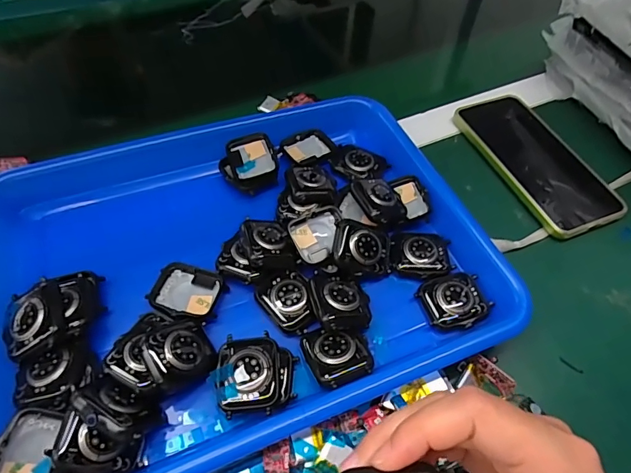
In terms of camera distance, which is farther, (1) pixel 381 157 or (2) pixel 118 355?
(1) pixel 381 157

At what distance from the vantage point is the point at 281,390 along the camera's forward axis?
0.254 metres

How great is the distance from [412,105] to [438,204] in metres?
1.790

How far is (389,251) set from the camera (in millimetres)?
315

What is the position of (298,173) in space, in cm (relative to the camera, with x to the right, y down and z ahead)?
(-1.3, -4.9, 34.2)

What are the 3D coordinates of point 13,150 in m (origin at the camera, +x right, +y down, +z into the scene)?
(-0.641, -0.182, 0.931)

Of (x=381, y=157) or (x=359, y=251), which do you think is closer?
(x=359, y=251)

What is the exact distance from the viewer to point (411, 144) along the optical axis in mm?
366

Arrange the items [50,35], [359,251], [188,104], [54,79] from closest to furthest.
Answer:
[359,251] → [50,35] → [54,79] → [188,104]

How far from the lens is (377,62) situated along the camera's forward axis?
6.328 feet

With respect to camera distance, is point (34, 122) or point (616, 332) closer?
point (616, 332)

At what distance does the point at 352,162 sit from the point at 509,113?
270mm

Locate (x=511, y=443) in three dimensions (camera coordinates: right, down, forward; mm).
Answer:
(69, 73, 154)

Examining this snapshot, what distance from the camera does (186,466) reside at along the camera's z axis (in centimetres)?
23.4

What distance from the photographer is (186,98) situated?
1.196 metres

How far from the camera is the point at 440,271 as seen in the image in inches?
12.26

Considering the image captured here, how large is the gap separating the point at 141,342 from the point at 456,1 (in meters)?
0.958

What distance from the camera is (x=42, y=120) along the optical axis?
3.068ft

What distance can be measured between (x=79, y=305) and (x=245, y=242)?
10.7 cm

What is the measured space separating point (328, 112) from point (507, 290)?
0.725 ft

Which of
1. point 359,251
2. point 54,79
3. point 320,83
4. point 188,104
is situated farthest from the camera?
point 320,83

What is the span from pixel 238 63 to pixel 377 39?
2.578 ft

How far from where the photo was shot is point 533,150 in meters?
0.503
